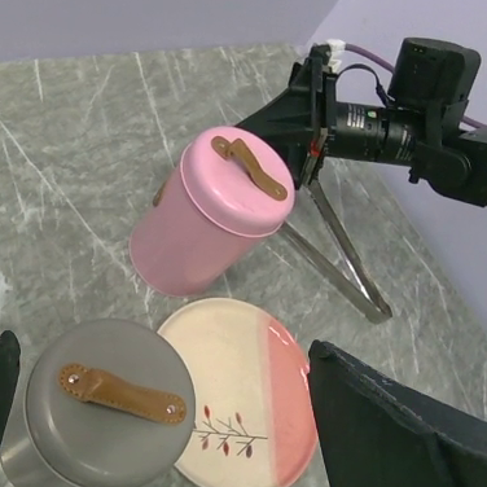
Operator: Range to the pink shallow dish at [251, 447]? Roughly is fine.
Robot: The pink shallow dish at [251, 447] sits about 510 mm away.
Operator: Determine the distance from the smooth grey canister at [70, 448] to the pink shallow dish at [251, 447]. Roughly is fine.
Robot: Around 270 mm, point to point.
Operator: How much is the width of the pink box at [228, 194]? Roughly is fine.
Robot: About 96 mm, judging by the image.
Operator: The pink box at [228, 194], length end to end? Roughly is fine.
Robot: I'd put the pink box at [228, 194] at 188 mm.
